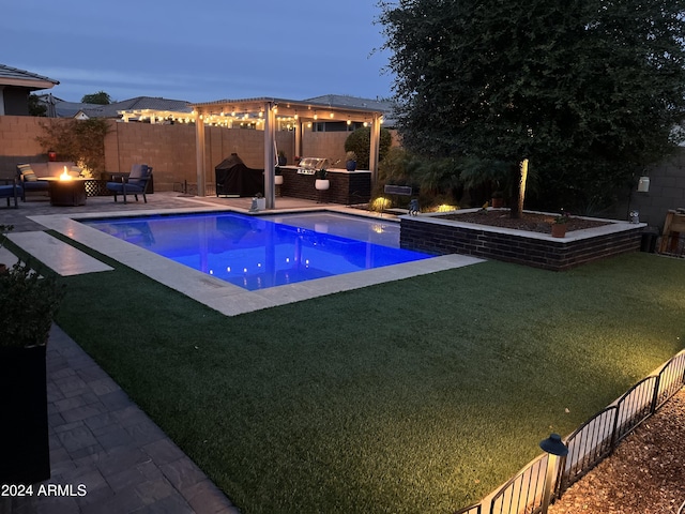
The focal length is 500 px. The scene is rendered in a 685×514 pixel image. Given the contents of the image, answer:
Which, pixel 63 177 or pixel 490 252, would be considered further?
pixel 63 177

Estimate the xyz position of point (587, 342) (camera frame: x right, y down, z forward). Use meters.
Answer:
(2.10, 0.73, 4.32)

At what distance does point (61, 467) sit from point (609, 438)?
288 cm

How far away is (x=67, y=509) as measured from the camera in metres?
2.15

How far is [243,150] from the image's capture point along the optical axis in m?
18.0

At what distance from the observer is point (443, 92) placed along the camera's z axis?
771 centimetres

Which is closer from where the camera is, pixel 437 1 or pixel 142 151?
pixel 437 1

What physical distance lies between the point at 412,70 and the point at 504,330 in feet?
16.1

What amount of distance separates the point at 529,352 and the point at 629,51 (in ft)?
15.9

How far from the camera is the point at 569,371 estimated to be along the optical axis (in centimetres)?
373

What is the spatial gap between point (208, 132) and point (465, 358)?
592 inches

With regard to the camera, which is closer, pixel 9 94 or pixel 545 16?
pixel 545 16

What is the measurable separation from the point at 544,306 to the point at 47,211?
1074cm

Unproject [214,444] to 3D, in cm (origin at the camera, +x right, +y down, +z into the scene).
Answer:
(-67, 98, 262)

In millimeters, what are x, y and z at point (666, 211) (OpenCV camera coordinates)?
(6217, -874, 9648)

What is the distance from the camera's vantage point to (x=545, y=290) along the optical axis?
5.98 metres

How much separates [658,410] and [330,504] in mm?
2382

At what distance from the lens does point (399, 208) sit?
1395cm

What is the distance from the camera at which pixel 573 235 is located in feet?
24.7

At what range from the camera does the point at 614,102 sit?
6777 millimetres

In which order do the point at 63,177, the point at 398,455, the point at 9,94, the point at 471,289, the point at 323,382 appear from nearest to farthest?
the point at 398,455 < the point at 323,382 < the point at 471,289 < the point at 63,177 < the point at 9,94

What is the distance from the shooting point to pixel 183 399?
121 inches

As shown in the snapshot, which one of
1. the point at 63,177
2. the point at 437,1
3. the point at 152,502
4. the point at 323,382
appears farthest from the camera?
the point at 63,177
